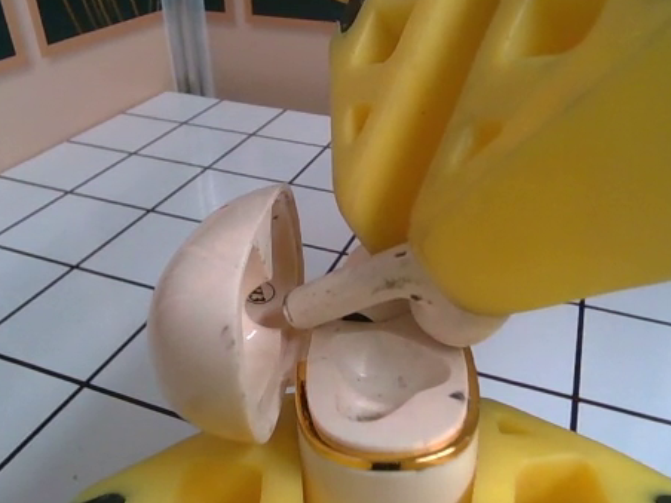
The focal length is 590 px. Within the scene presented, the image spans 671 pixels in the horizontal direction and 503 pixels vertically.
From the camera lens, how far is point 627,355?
403mm

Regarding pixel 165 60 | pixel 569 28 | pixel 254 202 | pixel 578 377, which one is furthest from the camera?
pixel 165 60

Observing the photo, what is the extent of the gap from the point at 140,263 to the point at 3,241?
0.14m

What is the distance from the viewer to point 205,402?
0.07 metres

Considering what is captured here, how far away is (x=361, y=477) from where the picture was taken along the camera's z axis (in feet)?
0.20

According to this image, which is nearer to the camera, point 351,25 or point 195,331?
point 195,331

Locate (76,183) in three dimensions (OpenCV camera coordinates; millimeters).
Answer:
(-270, -72, 624)

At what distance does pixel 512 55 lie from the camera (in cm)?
6.0

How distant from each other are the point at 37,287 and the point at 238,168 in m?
0.25

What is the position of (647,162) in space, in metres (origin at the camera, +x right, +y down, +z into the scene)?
(0.029, -0.008, 0.052)

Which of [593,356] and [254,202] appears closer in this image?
[254,202]

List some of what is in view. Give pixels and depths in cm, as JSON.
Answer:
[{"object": "cream earbud", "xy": [373, 291], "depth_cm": 7.5}, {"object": "cream charging case", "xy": [382, 453], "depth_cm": 6.2}]

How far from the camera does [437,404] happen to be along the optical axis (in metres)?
0.07

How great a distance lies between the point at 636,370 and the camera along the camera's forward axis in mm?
391

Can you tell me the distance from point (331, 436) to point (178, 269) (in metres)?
0.03

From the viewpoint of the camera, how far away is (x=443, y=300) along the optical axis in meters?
0.07

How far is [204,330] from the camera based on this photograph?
0.222 feet

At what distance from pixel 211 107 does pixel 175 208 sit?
27.7 cm
